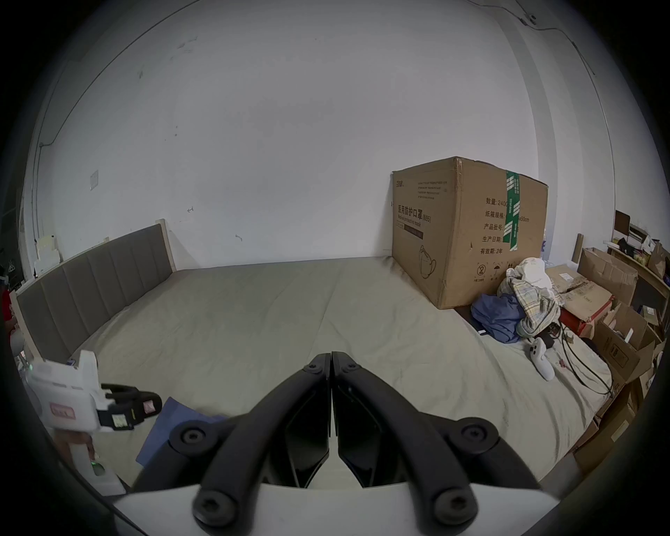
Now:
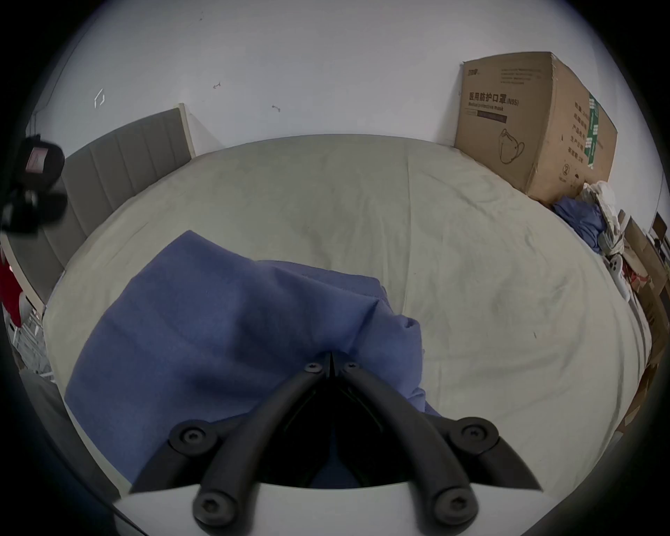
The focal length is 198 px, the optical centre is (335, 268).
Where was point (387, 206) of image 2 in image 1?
[288, 374]
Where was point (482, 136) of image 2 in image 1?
[408, 249]
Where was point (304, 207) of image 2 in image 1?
[242, 376]
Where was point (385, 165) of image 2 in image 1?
[305, 322]
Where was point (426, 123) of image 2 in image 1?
[365, 238]
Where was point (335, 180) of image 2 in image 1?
[265, 347]
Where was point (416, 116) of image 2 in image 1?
[354, 235]
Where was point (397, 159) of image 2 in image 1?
[319, 309]
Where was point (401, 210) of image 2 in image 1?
hidden
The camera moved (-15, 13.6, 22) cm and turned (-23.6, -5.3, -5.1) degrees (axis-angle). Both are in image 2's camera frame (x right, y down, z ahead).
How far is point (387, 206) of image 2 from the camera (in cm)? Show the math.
In image 1: (288, 374)
Lens distortion: too large to triangulate
Estimated depth ≈ 25.7 cm
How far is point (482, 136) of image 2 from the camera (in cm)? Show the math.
In image 1: (408, 249)
Lens distortion: too large to triangulate
Estimated depth ≈ 53.8 cm
